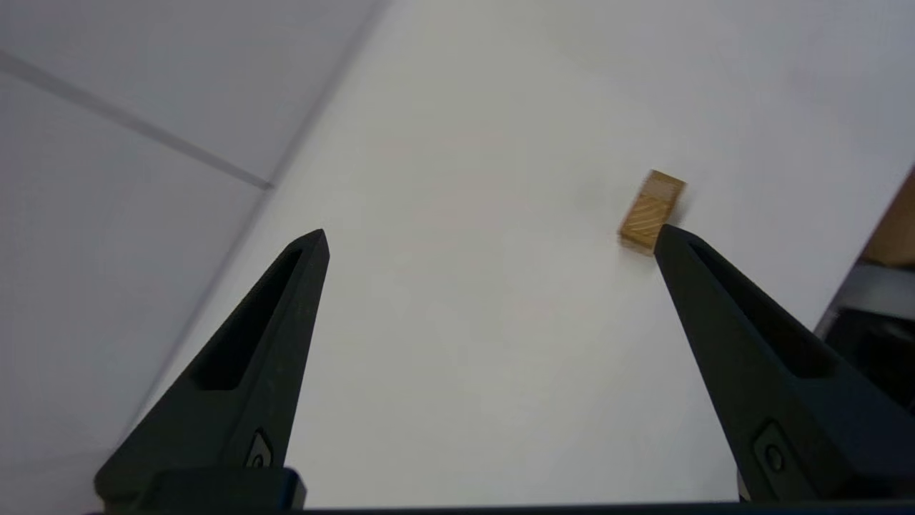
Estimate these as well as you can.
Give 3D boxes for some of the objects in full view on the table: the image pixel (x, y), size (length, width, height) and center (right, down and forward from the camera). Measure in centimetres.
1. small wooden block: [657, 198], [6.4, 3.0, 5.2], [16.6, -3.5, 39.5] cm

